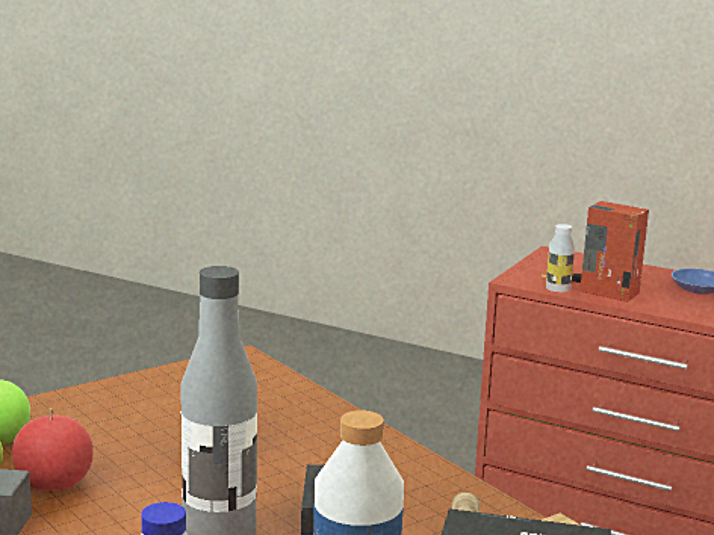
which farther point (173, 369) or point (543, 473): point (543, 473)
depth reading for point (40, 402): 1.29 m
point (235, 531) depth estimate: 1.02 m
